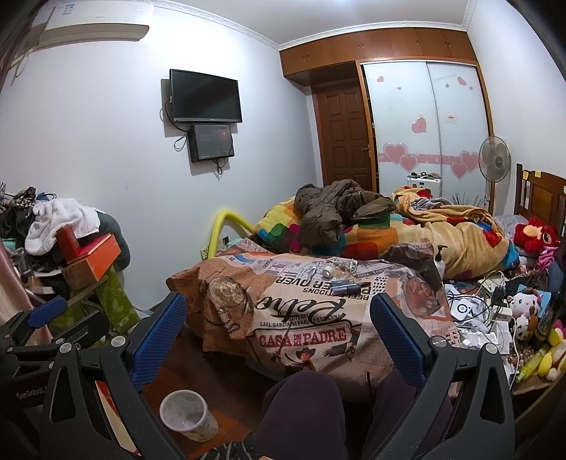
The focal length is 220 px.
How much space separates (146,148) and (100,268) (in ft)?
3.046

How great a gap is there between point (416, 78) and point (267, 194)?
7.274 ft

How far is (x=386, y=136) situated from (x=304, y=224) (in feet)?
6.232

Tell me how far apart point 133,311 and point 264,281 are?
0.622 meters

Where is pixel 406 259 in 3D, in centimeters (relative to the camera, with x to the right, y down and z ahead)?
(51.5, 10.0, 75.0)

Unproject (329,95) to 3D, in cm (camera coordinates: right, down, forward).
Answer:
(80.1, -210.0, 275.1)

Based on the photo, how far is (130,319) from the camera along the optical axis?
0.748m

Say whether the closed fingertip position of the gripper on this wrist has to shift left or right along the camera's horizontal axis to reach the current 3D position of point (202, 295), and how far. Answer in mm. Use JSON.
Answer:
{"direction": "left", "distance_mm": 267}

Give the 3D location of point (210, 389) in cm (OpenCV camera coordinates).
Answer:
(-30.1, 71.0, 77.8)

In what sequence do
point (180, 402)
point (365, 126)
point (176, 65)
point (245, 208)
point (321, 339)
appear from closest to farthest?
point (321, 339)
point (180, 402)
point (176, 65)
point (245, 208)
point (365, 126)

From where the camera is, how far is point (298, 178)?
9.330ft

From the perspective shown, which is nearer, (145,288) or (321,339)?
(321,339)

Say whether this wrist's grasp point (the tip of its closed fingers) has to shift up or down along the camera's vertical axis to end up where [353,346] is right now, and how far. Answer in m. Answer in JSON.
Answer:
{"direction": "down", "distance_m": 0.246}

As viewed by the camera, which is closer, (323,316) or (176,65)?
(323,316)

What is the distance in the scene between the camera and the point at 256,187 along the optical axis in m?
2.147

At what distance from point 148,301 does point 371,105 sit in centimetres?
284.8

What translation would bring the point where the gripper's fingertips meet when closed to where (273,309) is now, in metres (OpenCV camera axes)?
(-0.011, 0.196, 0.515)

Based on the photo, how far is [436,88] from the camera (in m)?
1.484

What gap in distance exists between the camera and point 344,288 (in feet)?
2.054

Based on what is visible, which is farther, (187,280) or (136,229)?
(136,229)

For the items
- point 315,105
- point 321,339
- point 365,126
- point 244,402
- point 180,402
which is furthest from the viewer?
point 315,105

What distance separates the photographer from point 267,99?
216.7 centimetres

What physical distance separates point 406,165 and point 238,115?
1830 millimetres

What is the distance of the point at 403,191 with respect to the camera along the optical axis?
3.944 feet

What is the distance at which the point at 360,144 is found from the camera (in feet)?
9.157

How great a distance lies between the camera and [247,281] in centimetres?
79.0

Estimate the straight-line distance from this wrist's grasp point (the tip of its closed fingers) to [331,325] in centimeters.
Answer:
48.5
